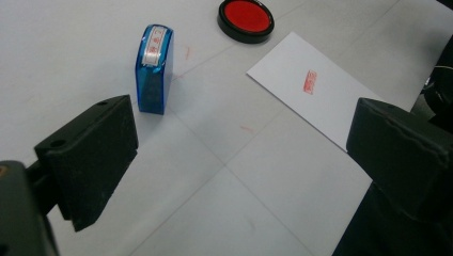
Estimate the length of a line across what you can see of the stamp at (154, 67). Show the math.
Physical size ≈ 6.9 cm
Edges: (148, 113), (160, 26)
Apparent size = √((160 − 148)² + (113 − 26)²) = 88 px
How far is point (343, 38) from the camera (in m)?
0.319
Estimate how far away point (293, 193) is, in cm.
19.3
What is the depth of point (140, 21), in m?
0.244
